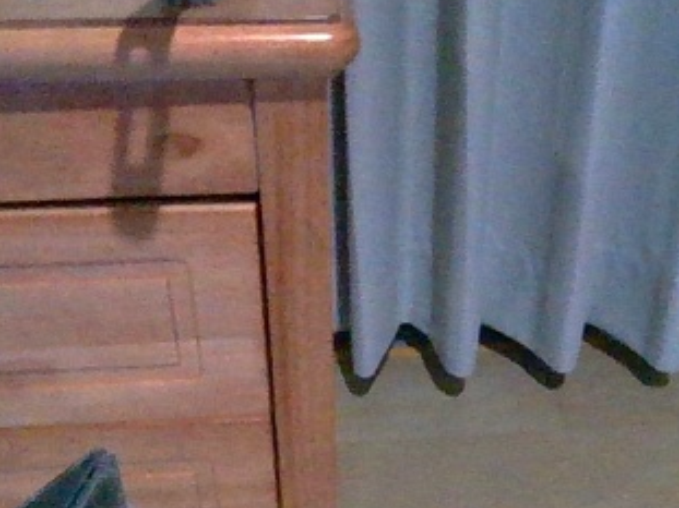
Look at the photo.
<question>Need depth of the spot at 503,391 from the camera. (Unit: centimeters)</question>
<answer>101.5</answer>
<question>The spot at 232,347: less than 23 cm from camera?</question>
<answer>no</answer>
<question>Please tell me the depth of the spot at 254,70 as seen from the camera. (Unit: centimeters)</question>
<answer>42.7</answer>
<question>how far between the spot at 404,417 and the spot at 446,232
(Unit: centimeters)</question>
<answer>22.9</answer>
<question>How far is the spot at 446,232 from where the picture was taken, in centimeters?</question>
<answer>89.6</answer>
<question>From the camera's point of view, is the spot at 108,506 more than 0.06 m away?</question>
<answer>yes</answer>
